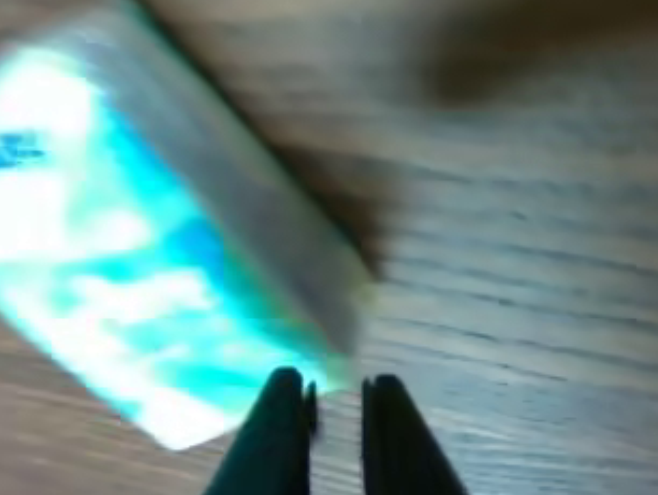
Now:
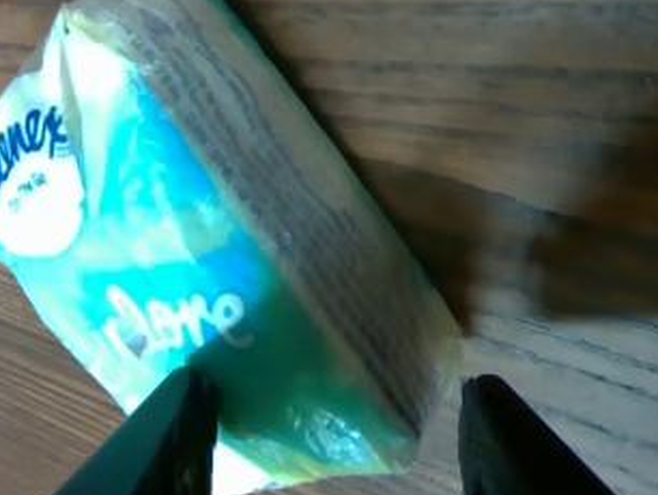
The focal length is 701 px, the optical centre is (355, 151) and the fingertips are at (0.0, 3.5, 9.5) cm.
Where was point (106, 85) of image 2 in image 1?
[72, 108]
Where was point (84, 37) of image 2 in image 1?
[52, 71]
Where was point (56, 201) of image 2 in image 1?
[27, 206]
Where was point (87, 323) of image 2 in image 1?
[57, 313]
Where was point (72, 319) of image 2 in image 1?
[41, 311]
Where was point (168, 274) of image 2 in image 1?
[134, 259]
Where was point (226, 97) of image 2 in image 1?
[169, 108]
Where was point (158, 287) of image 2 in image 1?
[124, 272]
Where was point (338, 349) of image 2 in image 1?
[282, 298]
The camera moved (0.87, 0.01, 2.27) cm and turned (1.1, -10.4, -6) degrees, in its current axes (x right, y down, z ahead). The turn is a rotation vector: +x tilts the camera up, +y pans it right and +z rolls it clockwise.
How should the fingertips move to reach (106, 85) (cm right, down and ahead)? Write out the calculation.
Same point in image 1: (72, 108)
Lens distortion: small
With the camera's turn undone = (72, 108) rotated by (-1.1, 10.4, 6) degrees = (216, 102)
Parallax in x = 216 − 106 = 110 px
Pixels from centre = 216 − 355 = -139 px
Depth = (focal length × move right − pixels from centre × move ahead) / parallax = (701 × 0.87 − (-139) × 2.27) / 110 = (609.87 − (-315.53)) / 110 = 925.4 / 110 = 8.4 cm
Right of the camera = (x − centre x) × depth / focal length = (106 − 355) × 8.4 / 701 = -3.0 cm
Down from the camera = (y − centre y) × depth / focal length = (85 − 151) × 8.4 / 701 = -0.8 cm
From the fingertips = (right, down, depth) − fingertips = (-3.0, -0.8, 8.4) − (0.0, 3.5, 9.5) = (-3.0, -4.3, -1.1) cm
Is that point where the fingertips would close? no
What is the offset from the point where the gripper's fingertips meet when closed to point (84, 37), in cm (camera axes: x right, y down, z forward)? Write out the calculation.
Same point in image 1: (52, 71)
Lens distortion: small
With the camera's turn undone = (52, 71) rotated by (-1.1, 10.4, 6) degrees = (202, 66)
Parallax in x = 202 − 84 = 118 px
Pixels from centre = 202 − 355 = -153 px
Depth = (focal length × move right − pixels from centre × move ahead) / parallax = (701 × 0.87 − (-153) × 2.27) / 118 = (609.87 − (-347.31)) / 118 = 957.18 / 118 = 8.1 cm
Right of the camera = (x − centre x) × depth / focal length = (84 − 355) × 8.1 / 701 = -3.1 cm
Down from the camera = (y − centre y) × depth / focal length = (37 − 151) × 8.1 / 701 = -1.3 cm
From the fingertips = (right, down, depth) − fingertips = (-3.1, -1.3, 8.1) − (0.0, 3.5, 9.5) = (-3.1, -4.8, -1.4) cm
Is that point where the fingertips would close? no
